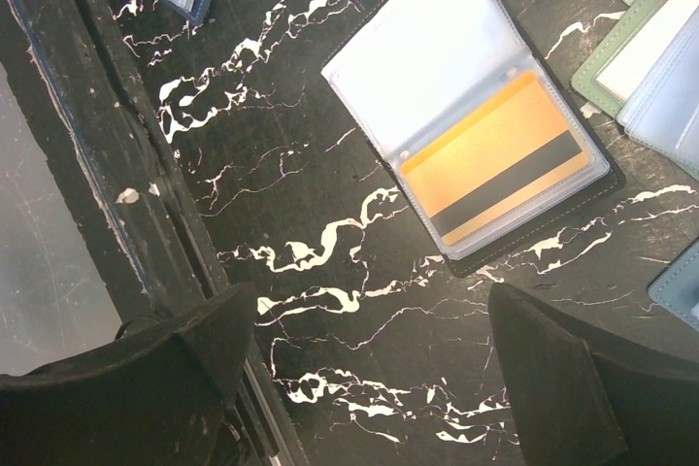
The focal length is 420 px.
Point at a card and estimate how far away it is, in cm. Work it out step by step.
Position in the image: (504, 155)
Edge pixels: (422, 208), (563, 114)
Apparent size = √((563 - 422)² + (208 - 114)²) = 169 px
Physical size ≈ 8.7 cm
Depth = focal length × physical size / apparent size = 420 × 8.7 / 169 = 21.6 cm
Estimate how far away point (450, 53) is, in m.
0.22
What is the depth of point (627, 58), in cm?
19.1
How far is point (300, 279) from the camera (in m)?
0.31
